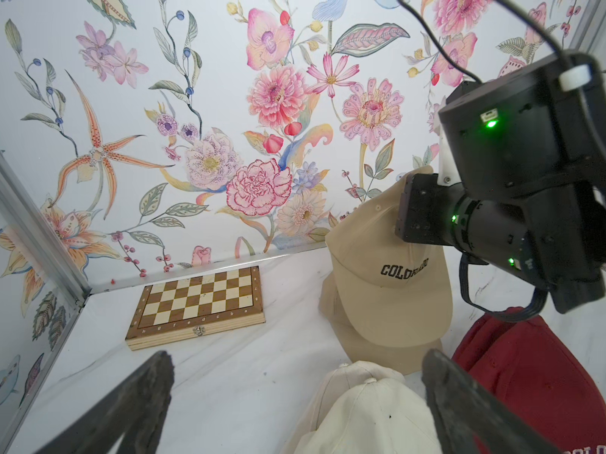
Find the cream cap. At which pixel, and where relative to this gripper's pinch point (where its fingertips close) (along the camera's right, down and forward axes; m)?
(367, 416), offset (0.066, 0.128, 0.163)

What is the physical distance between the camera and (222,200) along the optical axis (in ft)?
1.881

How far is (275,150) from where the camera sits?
55.0 centimetres

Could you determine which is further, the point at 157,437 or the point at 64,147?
the point at 64,147

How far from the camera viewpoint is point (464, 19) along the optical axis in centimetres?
52.0

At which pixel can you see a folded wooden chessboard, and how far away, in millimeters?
[198,307], 480 millimeters

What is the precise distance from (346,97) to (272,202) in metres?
0.269

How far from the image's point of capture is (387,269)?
1.112 ft

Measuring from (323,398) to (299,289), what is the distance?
0.818 ft

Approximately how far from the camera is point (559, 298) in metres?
0.153

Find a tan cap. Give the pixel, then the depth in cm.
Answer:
(383,283), 35.1 cm

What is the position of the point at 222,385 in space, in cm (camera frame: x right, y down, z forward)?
(-12.6, 23.3, 40.3)

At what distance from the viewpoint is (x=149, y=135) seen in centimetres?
47.2

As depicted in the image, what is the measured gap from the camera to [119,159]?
0.480 metres

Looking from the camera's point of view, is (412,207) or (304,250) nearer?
(412,207)

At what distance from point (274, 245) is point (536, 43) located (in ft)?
2.473

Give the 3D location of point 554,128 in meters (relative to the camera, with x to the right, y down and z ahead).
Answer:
(0.124, -0.045, 0.126)

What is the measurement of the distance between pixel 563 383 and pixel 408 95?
1.718ft

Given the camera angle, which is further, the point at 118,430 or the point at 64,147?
the point at 64,147

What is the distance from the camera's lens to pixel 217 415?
37.1cm
